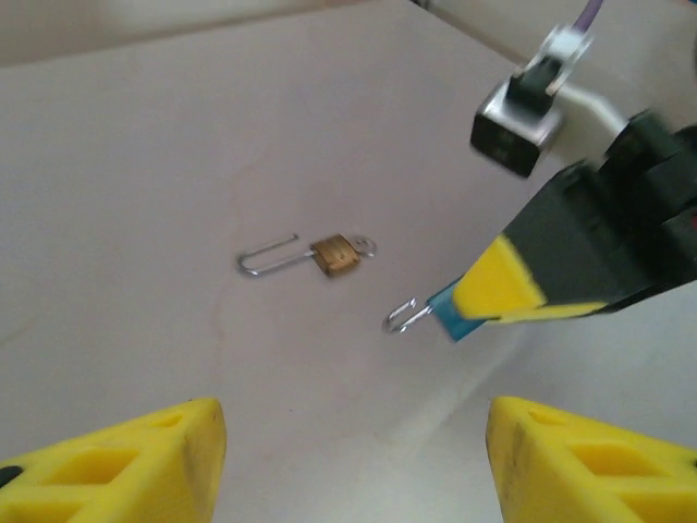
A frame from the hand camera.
Query: I want to know how far the small brass padlock is from the camera.
Result: around 309 millimeters
Query: Find which of the point at column 632, row 84 and the point at column 487, row 137 lies farther from the camera.
Result: the point at column 632, row 84
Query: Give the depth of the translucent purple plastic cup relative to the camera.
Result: There isn't a translucent purple plastic cup in this view.
Query: Estimate how far from the lens the point at column 352, row 95 is.
Result: around 471 millimeters
